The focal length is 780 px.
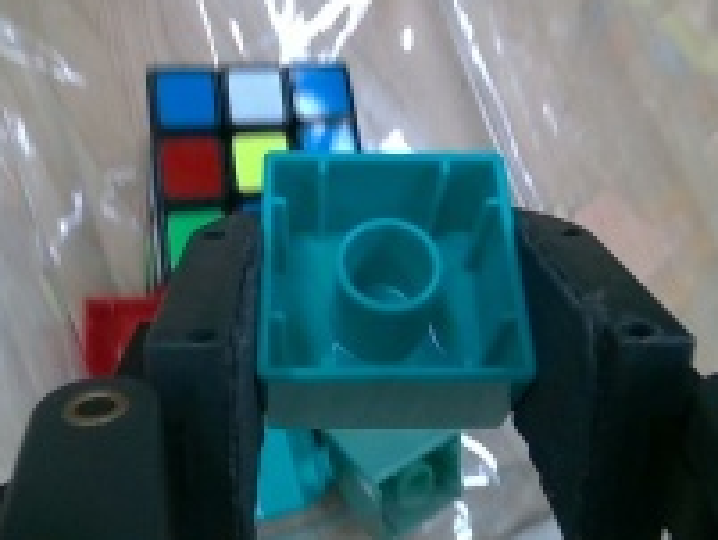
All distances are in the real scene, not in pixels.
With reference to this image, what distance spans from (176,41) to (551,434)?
0.710 feet

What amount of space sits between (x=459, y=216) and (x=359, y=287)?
1.8 centimetres

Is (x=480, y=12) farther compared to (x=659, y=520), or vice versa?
(x=480, y=12)

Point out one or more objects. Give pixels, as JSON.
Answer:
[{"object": "teal plastic building block", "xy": [387, 287]}]

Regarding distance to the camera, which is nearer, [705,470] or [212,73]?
[705,470]

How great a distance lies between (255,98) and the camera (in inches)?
7.90

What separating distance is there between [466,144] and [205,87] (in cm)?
11.7

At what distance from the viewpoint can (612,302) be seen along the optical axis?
0.260 ft

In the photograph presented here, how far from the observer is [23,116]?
23.9 cm

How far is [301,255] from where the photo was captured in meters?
0.111

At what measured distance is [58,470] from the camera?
61 millimetres

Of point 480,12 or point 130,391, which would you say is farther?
point 480,12

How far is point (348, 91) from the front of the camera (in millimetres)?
211

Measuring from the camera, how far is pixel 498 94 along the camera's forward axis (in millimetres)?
293

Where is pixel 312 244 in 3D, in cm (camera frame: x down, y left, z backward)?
(-0.4, 0.7, -11.3)

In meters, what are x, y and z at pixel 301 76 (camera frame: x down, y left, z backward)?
(-0.052, 0.016, -0.206)

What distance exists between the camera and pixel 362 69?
0.912ft
